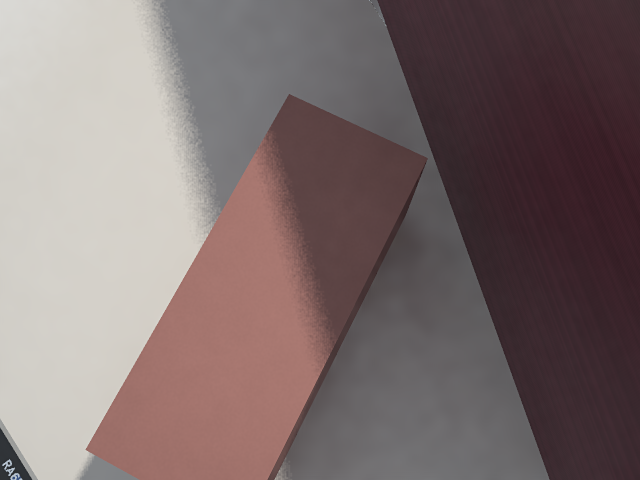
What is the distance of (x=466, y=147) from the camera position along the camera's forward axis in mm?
207

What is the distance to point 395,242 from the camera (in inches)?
9.28

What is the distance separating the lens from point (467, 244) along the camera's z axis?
23.3cm

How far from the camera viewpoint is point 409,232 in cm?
23.7

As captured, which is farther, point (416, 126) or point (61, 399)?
point (416, 126)

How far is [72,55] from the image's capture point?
0.254 metres

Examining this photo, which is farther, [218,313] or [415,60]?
[415,60]

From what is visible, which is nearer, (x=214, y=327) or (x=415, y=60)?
(x=214, y=327)

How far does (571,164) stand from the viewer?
14.5cm

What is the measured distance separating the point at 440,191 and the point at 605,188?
0.354ft

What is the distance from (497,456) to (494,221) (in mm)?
73

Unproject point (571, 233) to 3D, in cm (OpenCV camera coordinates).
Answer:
(5.4, -0.1, 15.4)

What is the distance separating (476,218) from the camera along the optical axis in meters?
0.216

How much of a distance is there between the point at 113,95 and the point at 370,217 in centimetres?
11.5

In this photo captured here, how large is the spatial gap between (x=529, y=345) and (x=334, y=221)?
0.216ft

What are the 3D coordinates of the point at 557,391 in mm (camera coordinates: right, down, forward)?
(62, 40, 188)

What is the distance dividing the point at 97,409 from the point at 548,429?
0.440 ft

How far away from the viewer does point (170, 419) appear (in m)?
0.172

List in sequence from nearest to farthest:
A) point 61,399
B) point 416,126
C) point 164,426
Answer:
point 164,426, point 61,399, point 416,126

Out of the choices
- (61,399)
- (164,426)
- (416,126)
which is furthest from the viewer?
(416,126)

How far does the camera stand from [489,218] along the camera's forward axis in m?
0.204

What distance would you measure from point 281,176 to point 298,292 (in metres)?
0.032

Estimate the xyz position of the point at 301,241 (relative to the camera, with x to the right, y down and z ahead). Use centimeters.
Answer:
(-0.5, 0.0, 18.5)
